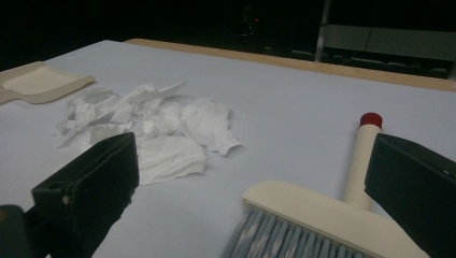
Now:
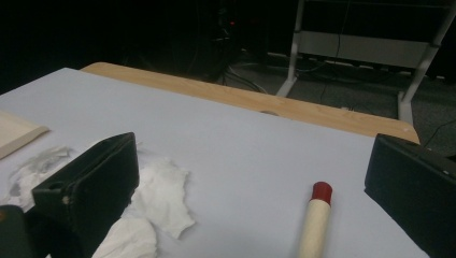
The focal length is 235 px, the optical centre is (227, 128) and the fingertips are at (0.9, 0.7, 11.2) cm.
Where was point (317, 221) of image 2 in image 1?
[370, 139]
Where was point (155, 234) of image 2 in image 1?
[203, 151]
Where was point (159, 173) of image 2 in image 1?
[203, 107]
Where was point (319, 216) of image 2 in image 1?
[371, 135]
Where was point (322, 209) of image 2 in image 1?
[373, 130]
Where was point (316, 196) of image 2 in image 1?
[365, 122]
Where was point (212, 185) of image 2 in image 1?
[254, 119]
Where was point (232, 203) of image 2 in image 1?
[276, 132]
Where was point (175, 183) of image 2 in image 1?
[219, 115]
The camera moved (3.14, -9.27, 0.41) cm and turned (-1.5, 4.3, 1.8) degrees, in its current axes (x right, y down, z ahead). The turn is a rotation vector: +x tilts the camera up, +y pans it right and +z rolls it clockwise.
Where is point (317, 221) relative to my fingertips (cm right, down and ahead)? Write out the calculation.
In image 1: (370, 139)
Lens distortion: small
With the camera's turn undone = (370, 139) rotated by (1.5, -4.3, -1.8) degrees = (347, 128)
Disparity in y = 128 - 221 = -93 px
Pixels from centre = 128 - 128 = 0 px
Depth = (focal length × move down - pixels from centre × move ahead) / disparity = (235 × (-9.27) - 0 × 0.41) / (-93) = (-2178.45 - 0) / (-93) = -2178.45 / (-93) = 23.4 cm
Right of the camera ≈ 9.1 cm
Down from the camera ≈ 9.4 cm
Offset = (right, down, depth) - fingertips = (9.1, 9.4, 23.4) - (0.9, 0.7, 11.2) = (8.2, 8.7, 12.2) cm
If I closed now, would that point be between the fingertips? no
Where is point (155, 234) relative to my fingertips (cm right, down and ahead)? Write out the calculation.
In image 1: (203, 151)
Lens distortion: small
With the camera's turn undone = (203, 151) rotated by (1.5, -4.3, -1.8) degrees = (186, 146)
Disparity in y = 146 - 234 = -88 px
Pixels from centre = 146 - 128 = 18 px
Depth = (focal length × move down - pixels from centre × move ahead) / disparity = (235 × (-9.27) - 18 × 0.41) / (-88) = (-2178.45 - 7.38) / (-88) = -2185.83 / (-88) = 24.8 cm
Right of the camera ≈ -7.7 cm
Down from the camera ≈ 11.4 cm
Offset = (right, down, depth) - fingertips = (-7.7, 11.4, 24.8) - (0.9, 0.7, 11.2) = (-8.6, 10.7, 13.6) cm
If I closed now, would that point be between the fingertips? no
